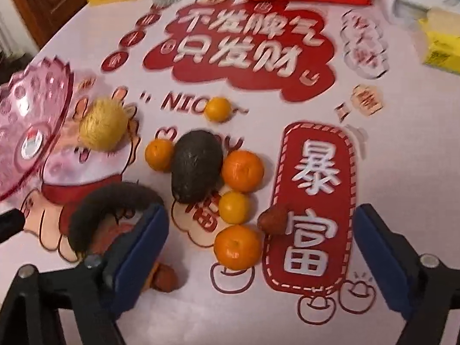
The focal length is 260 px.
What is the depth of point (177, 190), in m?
0.253
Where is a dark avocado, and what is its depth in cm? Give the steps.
Pixel: (198, 155)
Edge pixels: (189, 203), (203, 130)
Span in the image = √((203 - 189)² + (203 - 130)²) = 74 px
True span ≈ 7.7 cm
Depth = focal length × true span / span in the image = 260 × 7.7 / 74 = 27.1 cm
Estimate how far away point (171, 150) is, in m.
0.284
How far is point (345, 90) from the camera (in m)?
0.373
